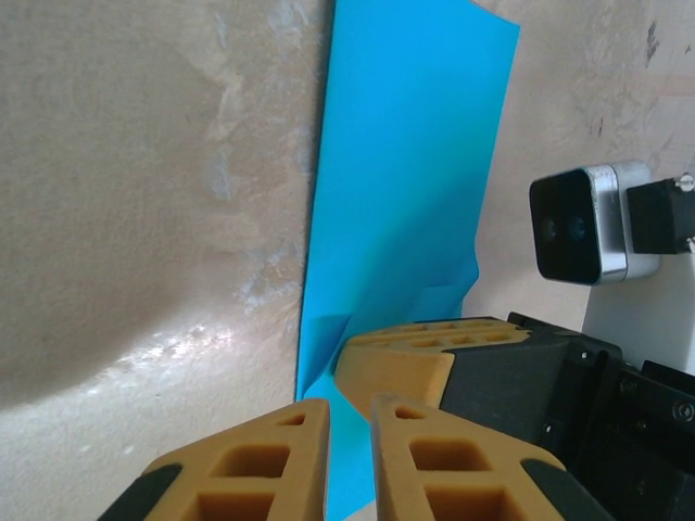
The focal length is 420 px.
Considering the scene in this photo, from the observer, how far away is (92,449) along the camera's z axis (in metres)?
0.10

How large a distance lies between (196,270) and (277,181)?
3.0 centimetres

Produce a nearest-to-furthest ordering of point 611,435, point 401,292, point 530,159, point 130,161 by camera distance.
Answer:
1. point 130,161
2. point 611,435
3. point 401,292
4. point 530,159

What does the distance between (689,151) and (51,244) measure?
624mm

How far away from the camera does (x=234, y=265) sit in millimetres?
107

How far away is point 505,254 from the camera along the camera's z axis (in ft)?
0.72

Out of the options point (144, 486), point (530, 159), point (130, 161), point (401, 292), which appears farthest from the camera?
point (530, 159)

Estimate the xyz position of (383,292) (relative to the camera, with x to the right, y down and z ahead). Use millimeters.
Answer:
(15, 13, 155)

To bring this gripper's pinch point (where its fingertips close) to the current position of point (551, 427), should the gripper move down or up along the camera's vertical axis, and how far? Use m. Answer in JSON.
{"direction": "down", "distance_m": 0.019}

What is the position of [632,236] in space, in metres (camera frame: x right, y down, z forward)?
(0.095, -0.007, 0.138)

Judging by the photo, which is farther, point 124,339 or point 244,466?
point 124,339

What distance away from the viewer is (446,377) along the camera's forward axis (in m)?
0.12

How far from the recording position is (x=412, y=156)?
0.465 ft

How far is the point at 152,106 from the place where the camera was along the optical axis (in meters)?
0.08

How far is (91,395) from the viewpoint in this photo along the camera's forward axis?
0.09 metres

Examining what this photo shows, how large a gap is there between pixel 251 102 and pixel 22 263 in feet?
0.18

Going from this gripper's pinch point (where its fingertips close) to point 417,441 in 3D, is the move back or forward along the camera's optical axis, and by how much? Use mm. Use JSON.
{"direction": "back", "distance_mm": 23}

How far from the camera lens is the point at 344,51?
0.11m

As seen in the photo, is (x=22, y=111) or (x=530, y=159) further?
(x=530, y=159)

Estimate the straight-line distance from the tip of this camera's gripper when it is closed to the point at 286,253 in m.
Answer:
0.05

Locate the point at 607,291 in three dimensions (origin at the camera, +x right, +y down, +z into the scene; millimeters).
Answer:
(100, 13, 159)

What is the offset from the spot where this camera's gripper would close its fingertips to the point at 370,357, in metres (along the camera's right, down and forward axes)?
(0.008, -0.002, 0.042)

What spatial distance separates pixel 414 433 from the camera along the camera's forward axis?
0.07 metres

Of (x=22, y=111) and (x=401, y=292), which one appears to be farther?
(x=401, y=292)

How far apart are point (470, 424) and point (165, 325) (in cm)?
7.0

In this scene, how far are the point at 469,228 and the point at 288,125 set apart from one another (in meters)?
0.11

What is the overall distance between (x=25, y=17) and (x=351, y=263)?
0.10m
